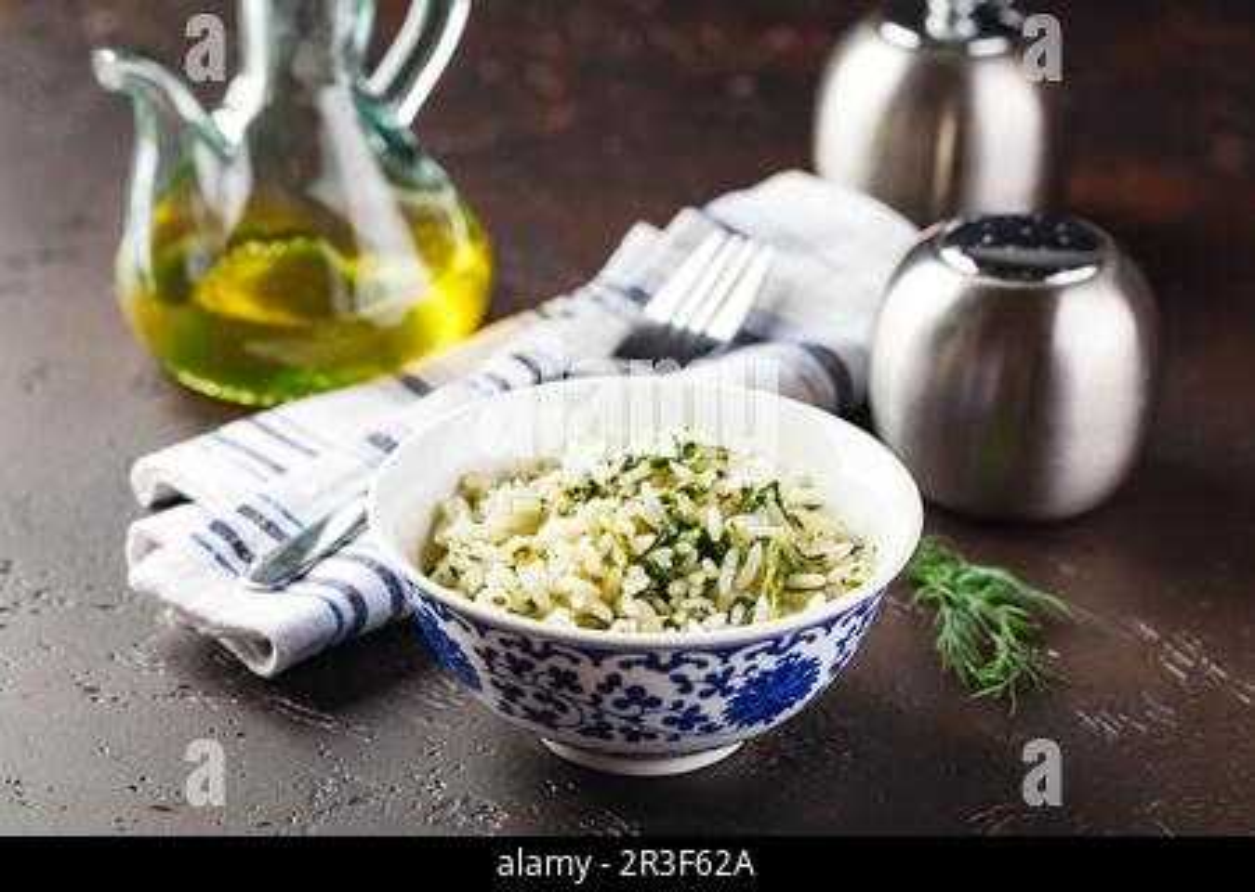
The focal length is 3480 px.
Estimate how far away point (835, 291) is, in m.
0.92
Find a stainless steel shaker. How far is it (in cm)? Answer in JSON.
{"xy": [1016, 366], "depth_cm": 82.8}
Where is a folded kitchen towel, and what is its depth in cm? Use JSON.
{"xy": [511, 352], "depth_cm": 88.7}
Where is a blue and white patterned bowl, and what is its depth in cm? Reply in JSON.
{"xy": [637, 667], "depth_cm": 70.3}
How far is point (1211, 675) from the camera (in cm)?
78.1
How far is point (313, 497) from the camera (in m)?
0.82
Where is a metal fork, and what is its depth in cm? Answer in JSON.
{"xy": [656, 338], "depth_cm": 90.0}
